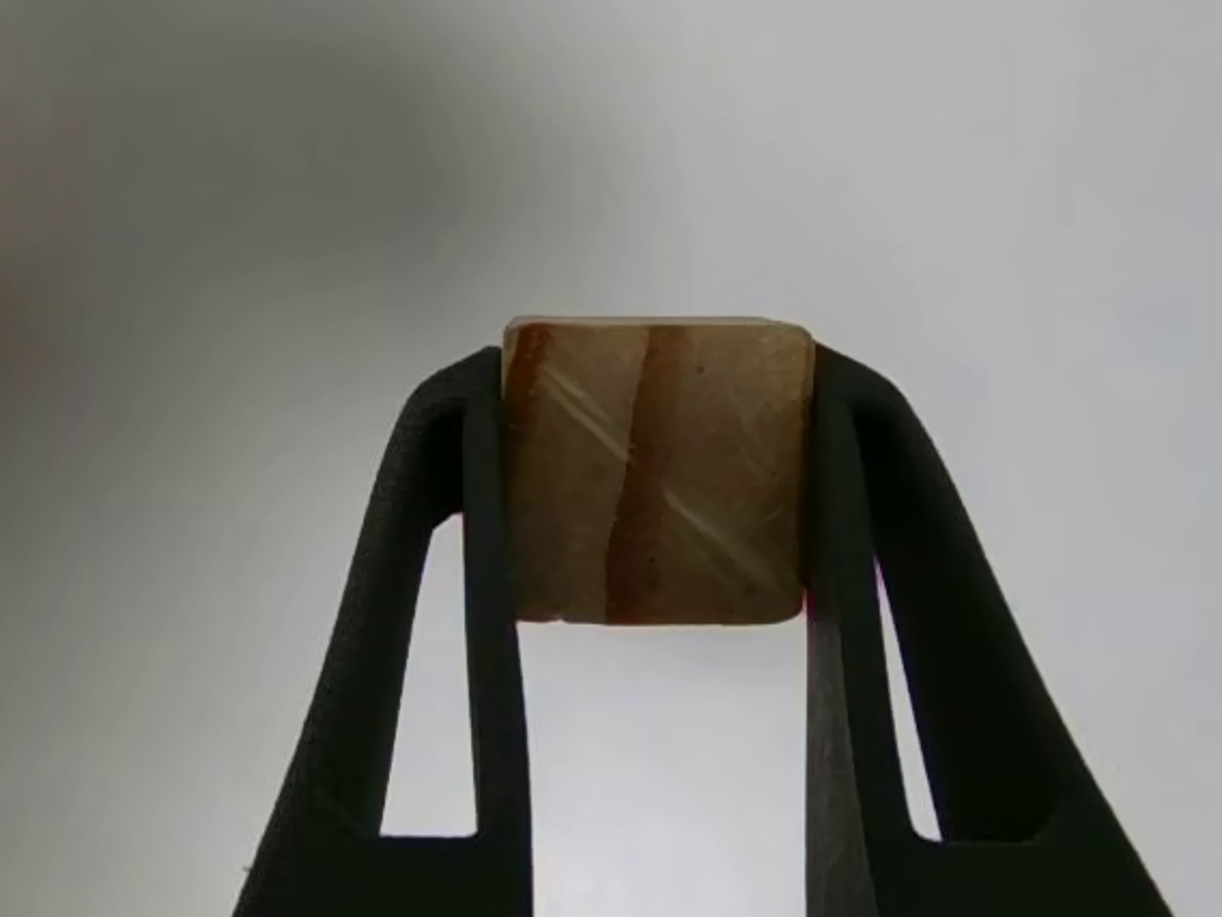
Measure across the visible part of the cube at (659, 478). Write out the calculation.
Actual size ~ 2.8 cm
Edge pixels: (659, 319), (659, 625)
Apparent size = 625 - 319 = 306 px
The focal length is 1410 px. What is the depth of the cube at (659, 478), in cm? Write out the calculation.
Depth = focal length * actual size / apparent size = 1410 * 2.8 / 306 = 12.9 cm
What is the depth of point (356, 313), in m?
0.25
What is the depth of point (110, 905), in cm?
24.8
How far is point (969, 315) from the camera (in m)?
0.27
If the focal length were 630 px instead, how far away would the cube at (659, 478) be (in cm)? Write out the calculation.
Depth = focal length * actual size / apparent size = 630 * 2.8 / 306 = 5.8 cm
